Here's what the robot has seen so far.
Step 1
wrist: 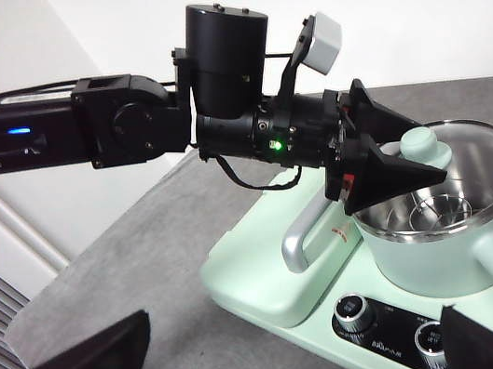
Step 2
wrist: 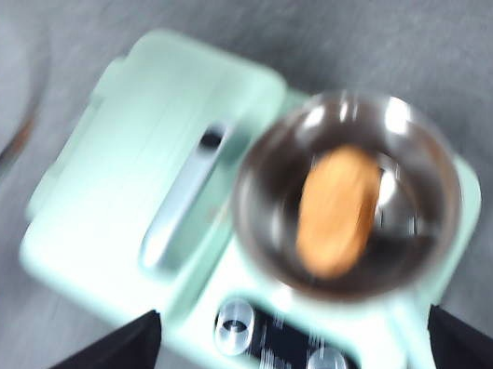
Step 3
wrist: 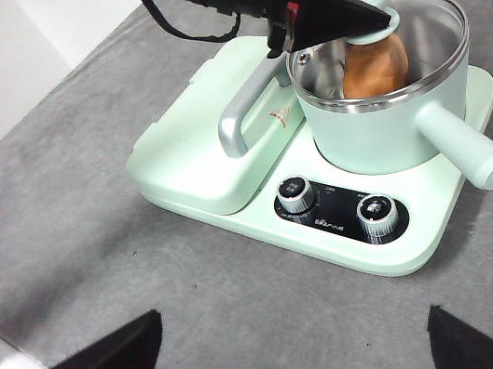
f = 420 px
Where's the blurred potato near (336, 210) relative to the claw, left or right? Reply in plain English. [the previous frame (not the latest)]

From what I can see, right.

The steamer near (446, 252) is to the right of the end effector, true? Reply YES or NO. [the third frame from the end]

YES

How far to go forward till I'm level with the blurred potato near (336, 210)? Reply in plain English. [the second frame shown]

The blurred potato near (336, 210): 160 mm.

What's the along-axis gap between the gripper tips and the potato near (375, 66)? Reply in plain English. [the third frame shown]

284 mm from the fingertips.

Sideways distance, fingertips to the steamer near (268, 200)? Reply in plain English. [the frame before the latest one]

That's 18 mm to the left.

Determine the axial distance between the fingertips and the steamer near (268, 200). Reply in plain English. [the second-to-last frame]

Looks like 173 mm.

